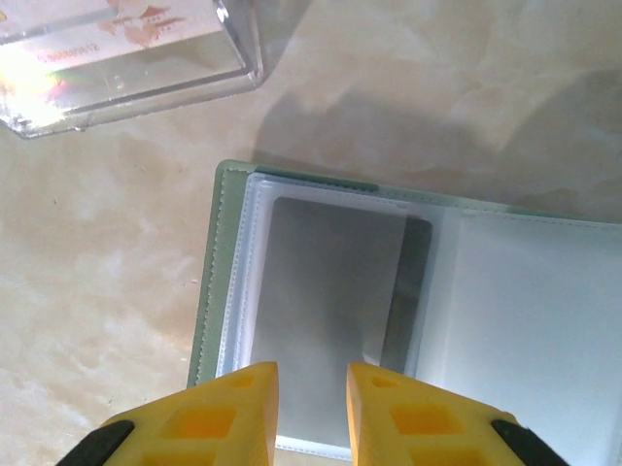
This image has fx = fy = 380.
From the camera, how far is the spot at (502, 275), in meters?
0.124 meters
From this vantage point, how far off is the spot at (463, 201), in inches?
5.0 inches
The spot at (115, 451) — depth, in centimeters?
5.6 centimeters
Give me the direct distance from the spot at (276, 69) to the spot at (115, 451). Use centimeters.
12.6 centimeters
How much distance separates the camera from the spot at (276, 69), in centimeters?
14.0 centimeters
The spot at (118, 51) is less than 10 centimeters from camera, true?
no
